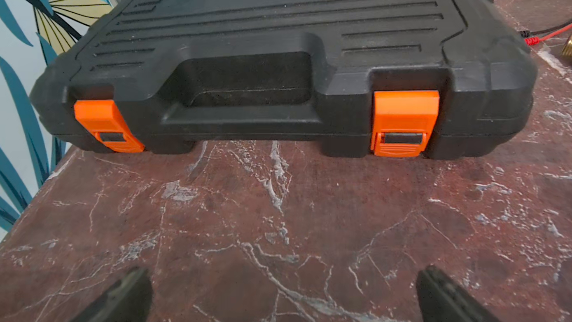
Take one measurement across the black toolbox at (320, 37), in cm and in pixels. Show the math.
Real size ≈ 34.9 cm
Endpoints: (85, 33), (523, 42)
Size in pixels = √((523 − 85)² + (42 − 33)²) = 438 px
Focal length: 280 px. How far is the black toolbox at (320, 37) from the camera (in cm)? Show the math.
Distance = focal length × real size ÷ size in pixels = 280 × 34.9 ÷ 438 = 22.3 cm
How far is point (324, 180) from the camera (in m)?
0.21
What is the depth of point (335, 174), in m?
0.21
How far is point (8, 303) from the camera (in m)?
0.19
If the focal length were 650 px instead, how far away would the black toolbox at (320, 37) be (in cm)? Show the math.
Distance = focal length × real size ÷ size in pixels = 650 × 34.9 ÷ 438 = 51.8 cm
